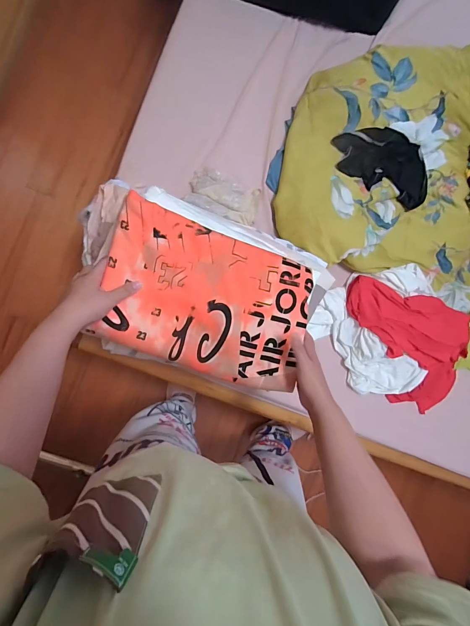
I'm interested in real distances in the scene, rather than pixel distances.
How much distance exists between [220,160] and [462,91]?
0.60 m

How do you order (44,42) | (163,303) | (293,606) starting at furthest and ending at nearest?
1. (44,42)
2. (163,303)
3. (293,606)

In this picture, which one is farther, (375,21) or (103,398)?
(103,398)

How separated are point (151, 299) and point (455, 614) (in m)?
0.53

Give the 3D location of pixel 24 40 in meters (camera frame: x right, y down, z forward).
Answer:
(-0.753, -0.978, 1.126)

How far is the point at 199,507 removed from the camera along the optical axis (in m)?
0.28

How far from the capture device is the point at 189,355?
581mm

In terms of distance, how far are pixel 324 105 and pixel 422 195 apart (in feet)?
1.10

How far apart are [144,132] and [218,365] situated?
1.956 feet

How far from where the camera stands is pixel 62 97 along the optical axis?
1180 millimetres

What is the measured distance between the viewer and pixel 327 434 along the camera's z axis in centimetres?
48.4

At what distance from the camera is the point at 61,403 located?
1203mm

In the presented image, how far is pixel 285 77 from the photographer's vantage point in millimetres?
820

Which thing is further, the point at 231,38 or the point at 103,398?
the point at 103,398

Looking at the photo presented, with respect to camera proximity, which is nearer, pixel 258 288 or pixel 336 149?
pixel 258 288

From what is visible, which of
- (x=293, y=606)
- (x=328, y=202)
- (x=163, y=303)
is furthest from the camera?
(x=328, y=202)

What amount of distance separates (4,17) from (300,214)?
48.80 inches

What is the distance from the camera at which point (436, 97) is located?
73.5 centimetres

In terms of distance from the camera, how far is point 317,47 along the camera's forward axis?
83.5 centimetres

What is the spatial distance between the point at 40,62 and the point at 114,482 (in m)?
1.49

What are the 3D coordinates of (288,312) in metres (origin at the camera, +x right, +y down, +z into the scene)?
(0.102, 0.000, 0.593)

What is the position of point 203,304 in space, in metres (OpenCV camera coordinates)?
(-0.057, -0.015, 0.566)

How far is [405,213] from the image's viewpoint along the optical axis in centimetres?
81.7
